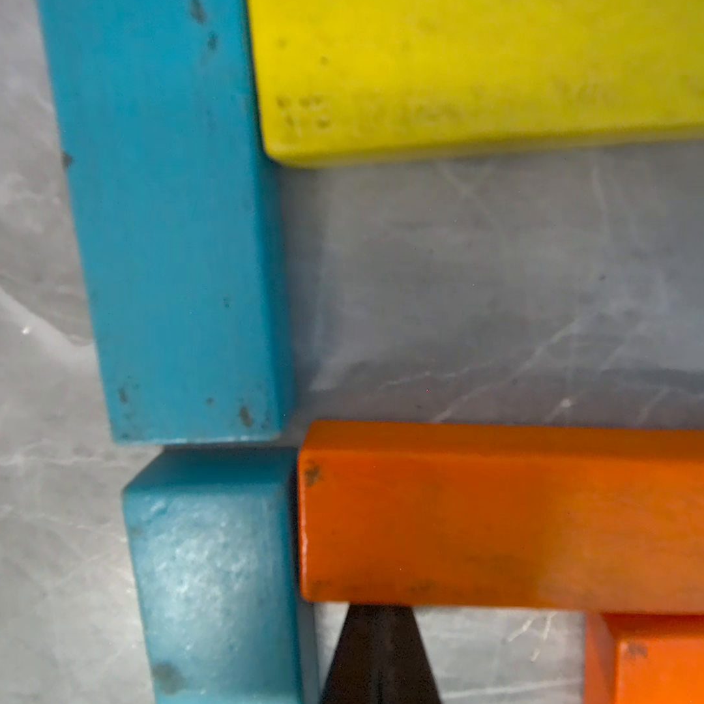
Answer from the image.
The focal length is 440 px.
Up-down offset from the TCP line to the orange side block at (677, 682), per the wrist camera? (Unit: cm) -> down by 0.3
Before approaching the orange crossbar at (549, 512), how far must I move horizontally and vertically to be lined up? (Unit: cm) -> right by 2.8, then up by 3.1
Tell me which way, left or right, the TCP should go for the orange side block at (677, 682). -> right
